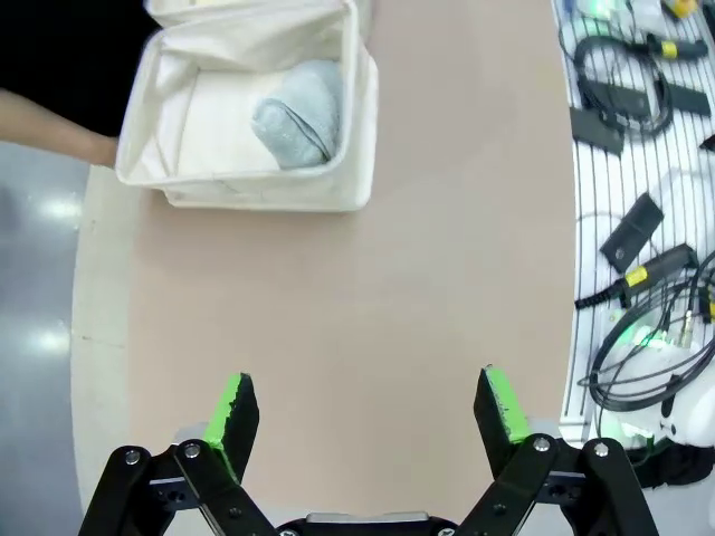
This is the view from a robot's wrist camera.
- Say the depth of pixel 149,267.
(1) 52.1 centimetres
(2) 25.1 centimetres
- (1)
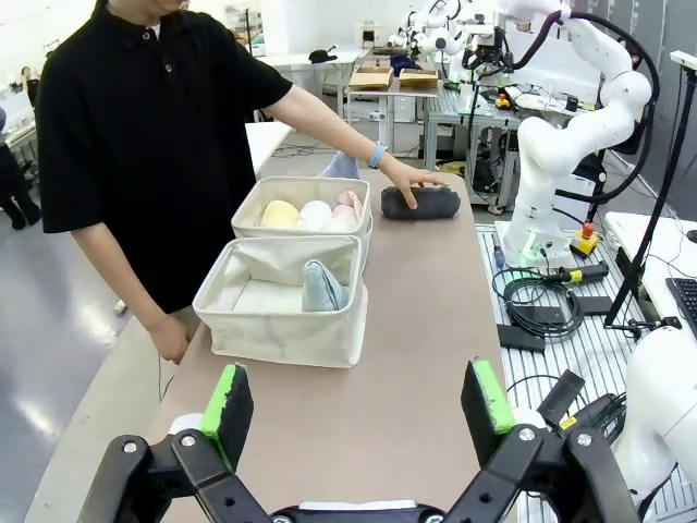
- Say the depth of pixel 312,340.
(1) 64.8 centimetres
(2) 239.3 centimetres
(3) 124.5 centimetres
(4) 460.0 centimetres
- (1)
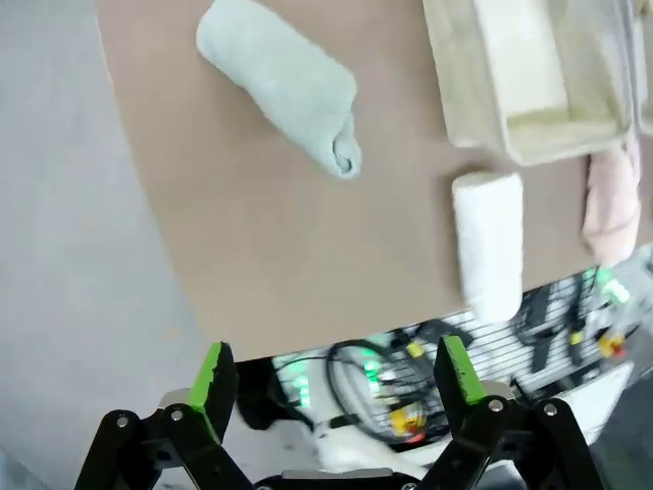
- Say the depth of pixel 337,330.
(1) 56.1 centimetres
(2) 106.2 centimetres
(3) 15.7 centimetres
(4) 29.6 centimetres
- (1)
